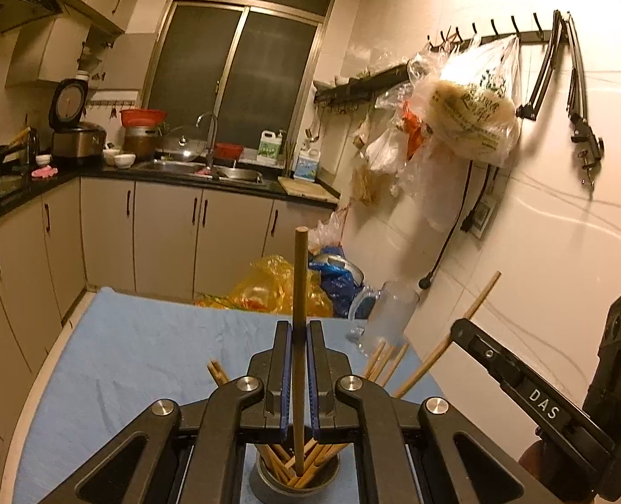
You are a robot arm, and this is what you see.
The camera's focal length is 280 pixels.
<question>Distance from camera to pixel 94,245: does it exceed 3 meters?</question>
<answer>no</answer>
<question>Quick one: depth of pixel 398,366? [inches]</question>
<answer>20.4 inches</answer>
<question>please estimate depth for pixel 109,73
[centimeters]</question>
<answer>117.4 centimeters</answer>
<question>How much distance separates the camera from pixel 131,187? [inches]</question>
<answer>44.9 inches</answer>
